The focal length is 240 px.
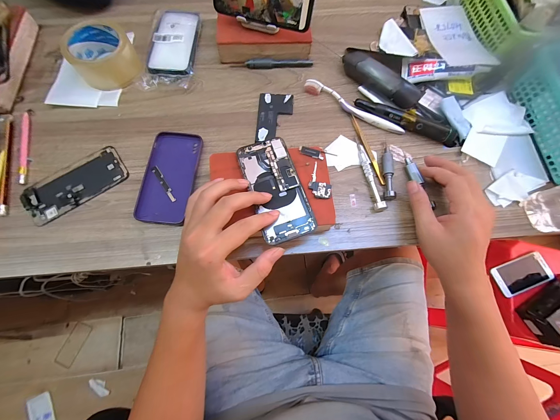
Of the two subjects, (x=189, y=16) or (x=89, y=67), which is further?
(x=189, y=16)

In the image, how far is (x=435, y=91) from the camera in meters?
0.406

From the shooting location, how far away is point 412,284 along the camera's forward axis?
49.2cm

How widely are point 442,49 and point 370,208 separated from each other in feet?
1.046

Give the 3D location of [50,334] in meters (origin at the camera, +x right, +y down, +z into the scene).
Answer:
(-0.908, 0.492, 0.931)

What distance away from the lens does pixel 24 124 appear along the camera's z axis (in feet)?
1.225

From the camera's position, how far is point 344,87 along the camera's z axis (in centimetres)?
41.3

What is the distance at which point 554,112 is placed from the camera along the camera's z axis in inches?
13.77

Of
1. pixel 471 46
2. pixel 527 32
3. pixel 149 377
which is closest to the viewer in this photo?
pixel 149 377

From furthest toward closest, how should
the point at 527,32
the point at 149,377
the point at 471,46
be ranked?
the point at 471,46, the point at 527,32, the point at 149,377

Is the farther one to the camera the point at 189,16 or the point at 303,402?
the point at 189,16

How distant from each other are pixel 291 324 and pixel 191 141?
45.9 cm

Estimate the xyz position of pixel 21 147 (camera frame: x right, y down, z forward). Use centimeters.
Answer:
(-39.7, -9.5, 36.2)

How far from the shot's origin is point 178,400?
29.7 centimetres

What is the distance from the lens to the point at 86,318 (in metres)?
0.936

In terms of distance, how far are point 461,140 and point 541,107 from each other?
0.128 meters

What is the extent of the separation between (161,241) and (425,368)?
19.59 inches

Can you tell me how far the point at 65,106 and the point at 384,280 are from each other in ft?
2.204

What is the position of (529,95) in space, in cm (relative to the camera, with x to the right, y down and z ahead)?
(40.2, -18.4, 38.0)

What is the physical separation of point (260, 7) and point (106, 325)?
46.44 inches

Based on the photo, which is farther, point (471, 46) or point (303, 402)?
point (471, 46)

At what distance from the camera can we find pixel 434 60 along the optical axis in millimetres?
393

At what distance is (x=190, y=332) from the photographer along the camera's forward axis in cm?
28.9
